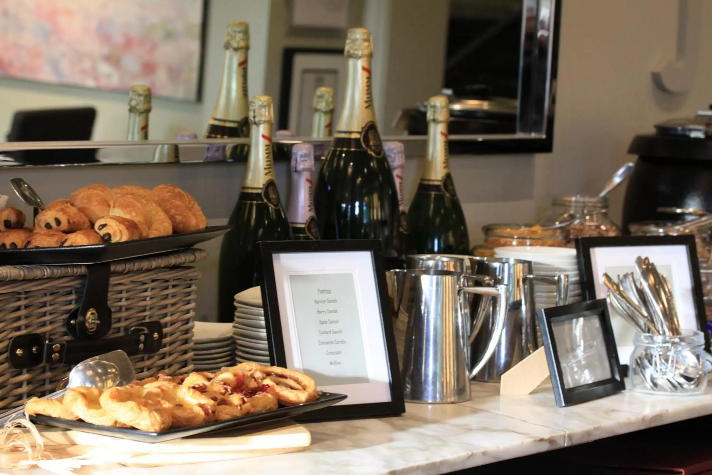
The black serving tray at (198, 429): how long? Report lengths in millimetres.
Approx. 340 mm.
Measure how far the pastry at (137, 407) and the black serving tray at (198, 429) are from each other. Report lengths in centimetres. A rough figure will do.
Approx. 7 cm.
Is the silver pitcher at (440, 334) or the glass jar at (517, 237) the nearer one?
The silver pitcher.
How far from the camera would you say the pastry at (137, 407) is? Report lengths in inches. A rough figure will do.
Approx. 60 in.
